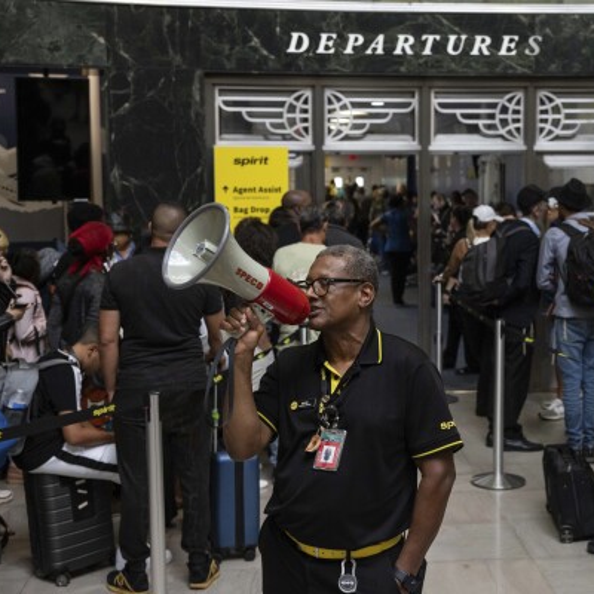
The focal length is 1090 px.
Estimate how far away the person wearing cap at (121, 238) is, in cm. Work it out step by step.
Edge pixels: (114, 213), (109, 269)
Actual size ~ 40.3 cm
Size in the image = sqrt((114 - 109)**2 + (269 - 213)**2) = 56 px
Distance = focal length * actual size / size in the image = 1090 * 40.3 / 56 = 784.4 cm
